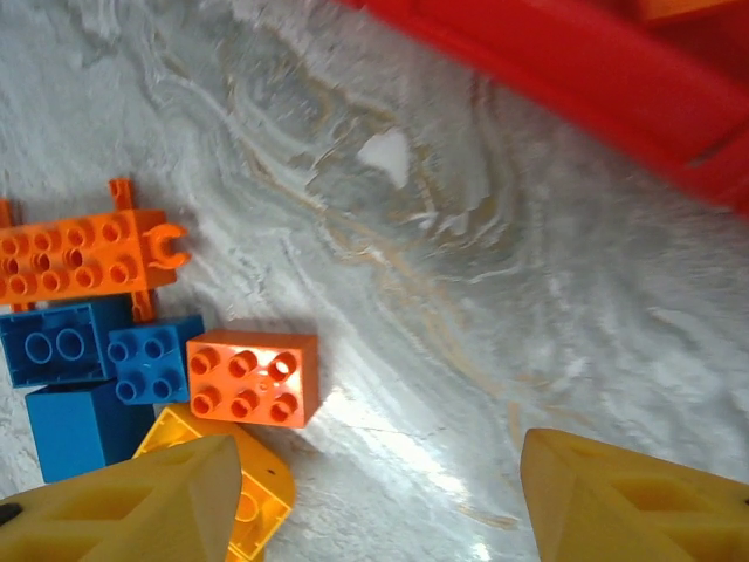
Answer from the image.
1. Before grasping the red tray seen at (661, 93), what lateral and vertical alignment move is needed? Measure in centimetres.
7.0 cm right and 6.6 cm up.
2. fingers to the small orange plastic brick seen at (251, 377) how far
Measure in centimetres.
9.3 cm.
3. Along the approach axis only, how far from the fingertips to the red tray seen at (661, 93)? Measure in centimetres.
5.2 cm.
